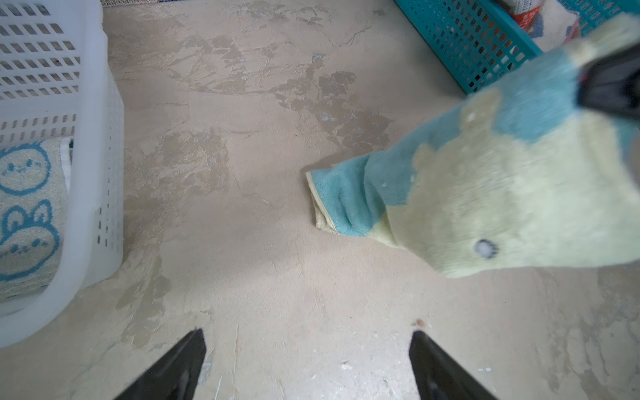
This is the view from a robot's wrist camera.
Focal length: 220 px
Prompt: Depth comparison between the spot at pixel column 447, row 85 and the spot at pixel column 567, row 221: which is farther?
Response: The spot at pixel column 447, row 85

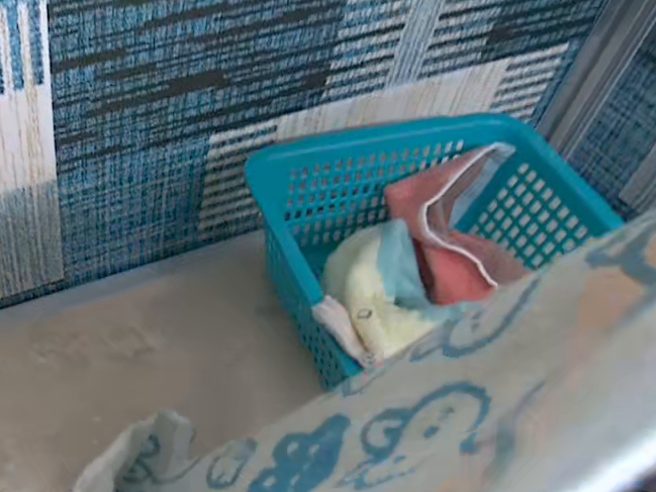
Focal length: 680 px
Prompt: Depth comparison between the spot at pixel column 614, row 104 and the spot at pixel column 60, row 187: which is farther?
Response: The spot at pixel column 614, row 104

